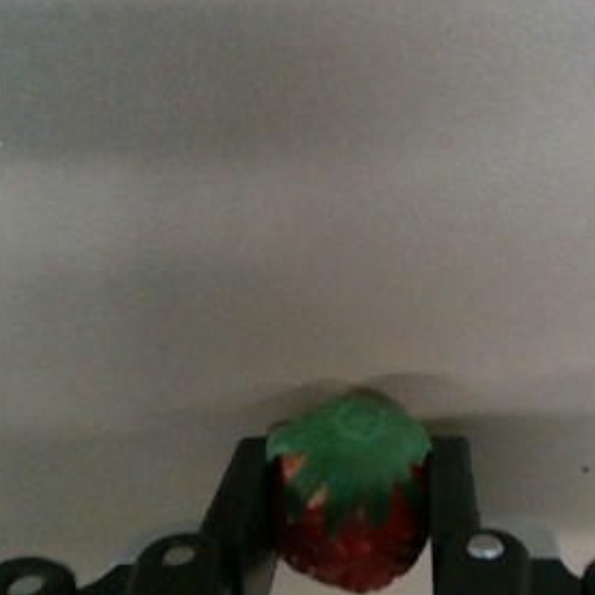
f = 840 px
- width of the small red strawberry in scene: 0.024 m.
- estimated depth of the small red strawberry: 0.137 m.
